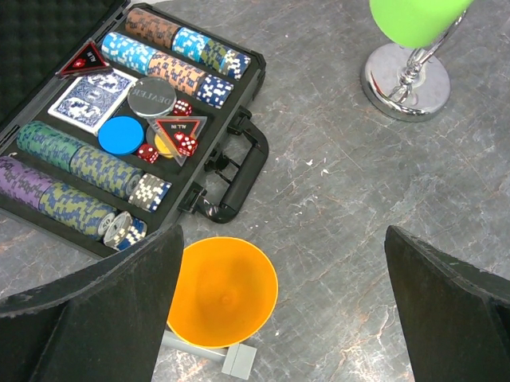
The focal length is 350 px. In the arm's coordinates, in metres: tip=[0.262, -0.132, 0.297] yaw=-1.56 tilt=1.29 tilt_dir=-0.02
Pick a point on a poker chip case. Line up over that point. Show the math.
Poker chip case: pixel (15, 37)
Spot straight below the gripper: (268, 281)
Offset right in the picture: about -0.290 m
Offset up in the picture: about 0.275 m
Picture right, in the arm's axes = (cos(yaw), sin(yaw)) = (cos(-1.56), sin(-1.56)) = (0.011, -1.000)
Picture up, in the arm's axes = (-sin(yaw), cos(yaw)) = (1.000, 0.011)
Move = offset right * picture right + offset up * picture up = -0.290 * (0.011, -1.000) + 0.275 * (1.000, 0.011) = (0.272, 0.293) m
New position = tip + move = (0.262, -0.132) + (0.272, 0.293) = (0.534, 0.161) m
Distance to move = sqrt(0.272^2 + 0.293^2) = 0.400 m
Lined up to begin with (within 0.02 m)? 0.400 >= 0.02, so no
